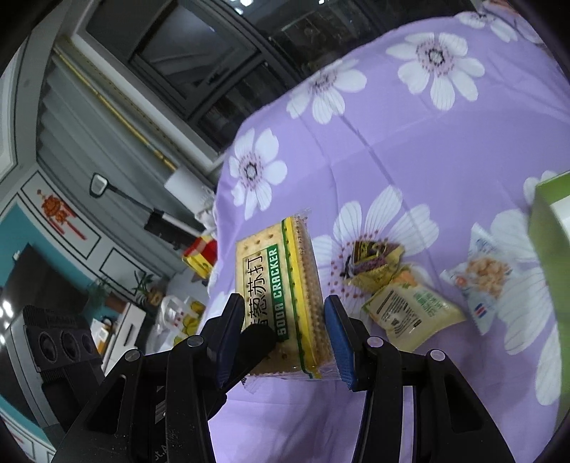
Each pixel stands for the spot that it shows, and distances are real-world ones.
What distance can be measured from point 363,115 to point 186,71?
111.3 centimetres

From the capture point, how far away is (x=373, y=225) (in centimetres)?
30.6

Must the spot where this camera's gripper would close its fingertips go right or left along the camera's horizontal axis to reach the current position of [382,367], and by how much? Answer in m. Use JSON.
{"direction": "right", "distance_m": 0.033}

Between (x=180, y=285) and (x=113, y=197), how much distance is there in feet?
3.254

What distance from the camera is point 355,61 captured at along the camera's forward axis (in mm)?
385

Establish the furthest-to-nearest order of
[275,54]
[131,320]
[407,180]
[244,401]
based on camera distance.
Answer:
1. [131,320]
2. [275,54]
3. [407,180]
4. [244,401]

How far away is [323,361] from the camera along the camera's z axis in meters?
0.097

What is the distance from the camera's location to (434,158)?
283mm

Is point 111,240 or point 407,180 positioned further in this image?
point 111,240

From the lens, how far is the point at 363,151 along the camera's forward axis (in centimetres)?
41.6

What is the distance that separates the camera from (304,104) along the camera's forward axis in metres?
0.464

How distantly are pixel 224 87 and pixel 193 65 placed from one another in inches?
9.80

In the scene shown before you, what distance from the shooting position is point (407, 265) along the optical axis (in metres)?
0.224

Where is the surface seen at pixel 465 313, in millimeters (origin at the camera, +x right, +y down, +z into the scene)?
(174, 67, 148)

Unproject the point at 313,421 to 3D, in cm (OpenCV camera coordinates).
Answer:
(3.2, 19.1, 17.6)

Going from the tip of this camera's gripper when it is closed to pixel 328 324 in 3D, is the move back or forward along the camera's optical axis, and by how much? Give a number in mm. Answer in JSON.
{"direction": "back", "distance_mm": 27}

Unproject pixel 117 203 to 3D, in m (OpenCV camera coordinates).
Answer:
(-1.389, -0.327, 1.433)

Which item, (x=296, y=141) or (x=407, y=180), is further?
(x=296, y=141)

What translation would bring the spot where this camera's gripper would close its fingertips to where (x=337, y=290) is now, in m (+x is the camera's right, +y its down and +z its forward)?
(0.070, 0.026, 0.151)

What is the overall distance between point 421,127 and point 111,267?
8.126ft

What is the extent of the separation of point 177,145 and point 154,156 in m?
0.157

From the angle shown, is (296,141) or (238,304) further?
(296,141)

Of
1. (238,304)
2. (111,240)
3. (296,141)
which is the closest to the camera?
(238,304)

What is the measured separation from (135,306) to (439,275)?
213.7 centimetres

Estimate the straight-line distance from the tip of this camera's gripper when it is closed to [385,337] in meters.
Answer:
0.137

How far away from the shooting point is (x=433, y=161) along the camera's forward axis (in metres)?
0.283

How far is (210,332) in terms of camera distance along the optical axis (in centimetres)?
8.7
